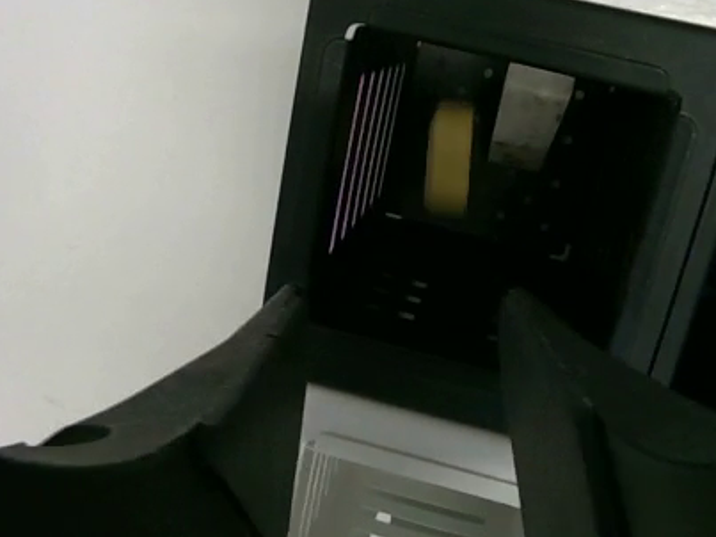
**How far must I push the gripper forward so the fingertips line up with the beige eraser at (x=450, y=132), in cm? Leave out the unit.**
10.2

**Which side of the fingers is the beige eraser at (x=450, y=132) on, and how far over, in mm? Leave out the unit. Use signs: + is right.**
15

